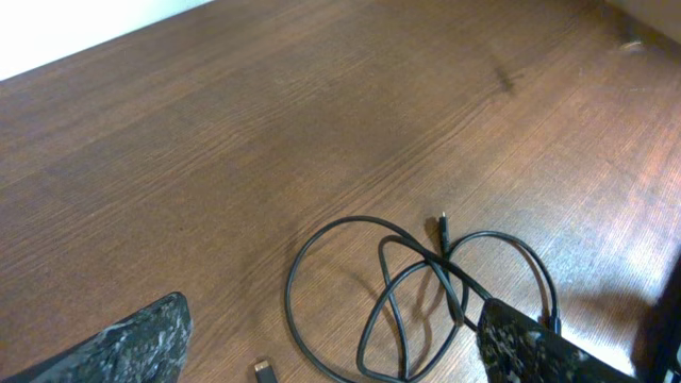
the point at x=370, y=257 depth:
37.7 cm
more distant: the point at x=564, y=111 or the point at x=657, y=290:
The point at x=564, y=111
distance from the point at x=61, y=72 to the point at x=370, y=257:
45.6 cm
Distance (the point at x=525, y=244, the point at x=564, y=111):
26.5 cm
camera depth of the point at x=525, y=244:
41.0 cm
